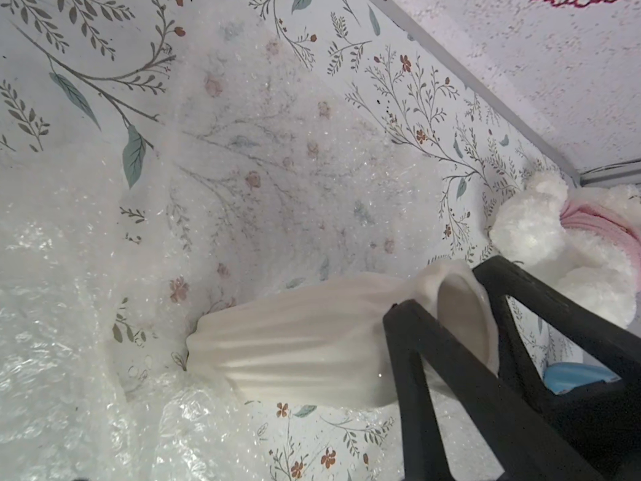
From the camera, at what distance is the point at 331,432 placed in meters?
0.35

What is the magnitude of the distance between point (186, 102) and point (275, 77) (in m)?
0.09

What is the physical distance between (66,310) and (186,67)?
19.3 centimetres

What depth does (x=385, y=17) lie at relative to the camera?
449 mm

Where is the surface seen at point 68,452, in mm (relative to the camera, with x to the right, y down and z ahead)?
(-107, 84, 156)

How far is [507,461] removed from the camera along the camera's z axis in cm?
12.0

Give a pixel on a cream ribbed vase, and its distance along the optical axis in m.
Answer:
(296, 349), 0.197 m

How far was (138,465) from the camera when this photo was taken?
7.55 inches

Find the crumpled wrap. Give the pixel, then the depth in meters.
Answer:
(72, 315), 0.167 meters

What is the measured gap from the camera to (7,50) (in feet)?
0.71

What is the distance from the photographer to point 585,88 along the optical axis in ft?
2.10

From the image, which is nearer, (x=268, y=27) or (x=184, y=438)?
(x=184, y=438)

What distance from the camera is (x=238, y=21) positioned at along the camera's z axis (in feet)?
1.07

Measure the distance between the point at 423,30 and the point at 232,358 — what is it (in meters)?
0.42

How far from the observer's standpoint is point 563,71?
0.61 metres

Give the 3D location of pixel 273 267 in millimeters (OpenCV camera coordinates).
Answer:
(-40, 21, 325)

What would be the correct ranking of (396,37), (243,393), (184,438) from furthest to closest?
(396,37) > (243,393) > (184,438)

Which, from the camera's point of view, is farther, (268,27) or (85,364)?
(268,27)

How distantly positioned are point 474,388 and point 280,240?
0.22 meters
